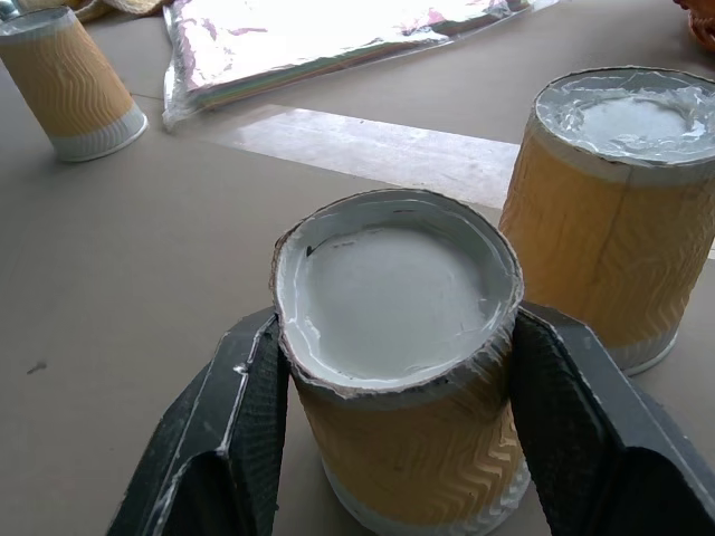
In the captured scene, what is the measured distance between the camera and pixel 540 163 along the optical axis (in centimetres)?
12.0

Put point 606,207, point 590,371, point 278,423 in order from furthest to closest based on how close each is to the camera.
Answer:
1. point 606,207
2. point 278,423
3. point 590,371

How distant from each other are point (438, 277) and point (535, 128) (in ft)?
0.180

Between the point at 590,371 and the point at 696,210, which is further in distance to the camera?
the point at 696,210

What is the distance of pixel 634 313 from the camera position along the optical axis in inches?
5.00

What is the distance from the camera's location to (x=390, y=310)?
94 millimetres

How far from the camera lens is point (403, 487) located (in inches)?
3.84

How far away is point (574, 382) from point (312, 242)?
0.212ft

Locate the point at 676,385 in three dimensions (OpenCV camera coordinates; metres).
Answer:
(0.110, 0.039, 0.146)

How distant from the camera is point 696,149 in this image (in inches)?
4.03

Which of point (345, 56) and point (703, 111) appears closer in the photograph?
point (703, 111)

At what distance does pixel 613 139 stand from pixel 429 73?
231 millimetres

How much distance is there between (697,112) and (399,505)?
4.86 inches

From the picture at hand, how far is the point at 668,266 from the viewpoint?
0.382 feet

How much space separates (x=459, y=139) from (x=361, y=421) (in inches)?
8.27

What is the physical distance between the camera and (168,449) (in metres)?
0.063

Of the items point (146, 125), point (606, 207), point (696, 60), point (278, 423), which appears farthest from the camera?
point (146, 125)

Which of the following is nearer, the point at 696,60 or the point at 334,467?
the point at 334,467

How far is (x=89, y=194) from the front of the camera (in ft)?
0.937

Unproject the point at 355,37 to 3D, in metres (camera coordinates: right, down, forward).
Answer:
(0.004, -0.179, 0.337)

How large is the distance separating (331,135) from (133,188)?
13.2 centimetres

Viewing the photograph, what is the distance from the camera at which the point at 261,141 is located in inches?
11.52

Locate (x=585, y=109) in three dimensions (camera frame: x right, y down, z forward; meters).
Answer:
(0.064, -0.043, 0.119)
